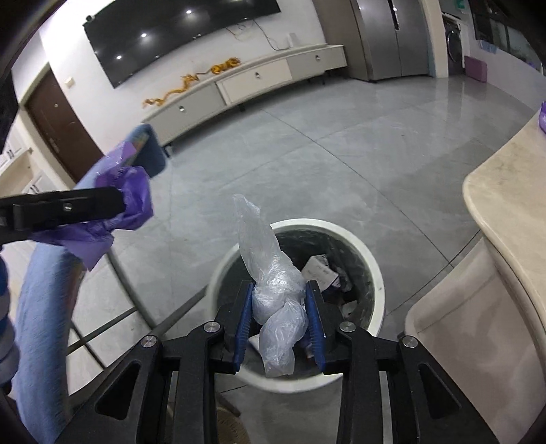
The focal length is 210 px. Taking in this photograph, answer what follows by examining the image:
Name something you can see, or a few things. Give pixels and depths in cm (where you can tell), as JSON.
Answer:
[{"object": "twisted clear plastic bag", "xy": [273, 294]}, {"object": "bin", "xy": [372, 273], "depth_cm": 24.2}]

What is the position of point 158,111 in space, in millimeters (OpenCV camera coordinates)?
(-889, -913, 1203)

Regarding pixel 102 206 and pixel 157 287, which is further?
pixel 157 287

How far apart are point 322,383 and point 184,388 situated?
0.645 feet

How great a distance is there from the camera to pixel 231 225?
773 mm

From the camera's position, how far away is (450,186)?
0.570 metres

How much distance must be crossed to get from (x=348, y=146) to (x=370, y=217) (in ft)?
1.374

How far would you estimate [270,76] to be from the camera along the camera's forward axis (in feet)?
4.430

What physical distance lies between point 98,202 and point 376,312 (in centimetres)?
27.5

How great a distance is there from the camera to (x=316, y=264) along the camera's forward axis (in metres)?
0.331

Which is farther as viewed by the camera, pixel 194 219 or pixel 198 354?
pixel 194 219

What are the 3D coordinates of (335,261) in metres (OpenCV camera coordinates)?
(0.096, 0.046, 0.336)

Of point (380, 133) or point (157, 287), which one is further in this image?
point (380, 133)

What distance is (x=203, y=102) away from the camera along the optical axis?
132.0 centimetres

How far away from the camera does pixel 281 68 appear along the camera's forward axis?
1320 millimetres

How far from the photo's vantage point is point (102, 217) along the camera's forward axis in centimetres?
9.2

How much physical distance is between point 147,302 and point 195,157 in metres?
0.983

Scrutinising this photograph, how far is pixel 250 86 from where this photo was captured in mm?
1362
